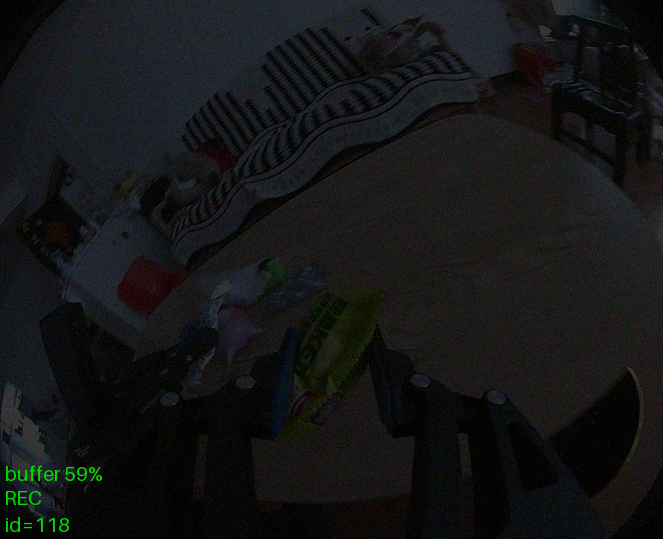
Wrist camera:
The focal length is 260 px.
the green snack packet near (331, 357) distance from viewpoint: 10.5 cm
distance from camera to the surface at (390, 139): 86.6 cm
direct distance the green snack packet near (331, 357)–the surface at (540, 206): 28.5 cm
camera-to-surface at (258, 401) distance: 7.5 cm
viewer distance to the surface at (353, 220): 38.5 cm
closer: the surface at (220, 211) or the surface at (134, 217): the surface at (220, 211)
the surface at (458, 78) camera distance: 68.4 cm
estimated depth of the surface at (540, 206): 21.2 cm
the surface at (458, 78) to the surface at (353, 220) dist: 86.7 cm
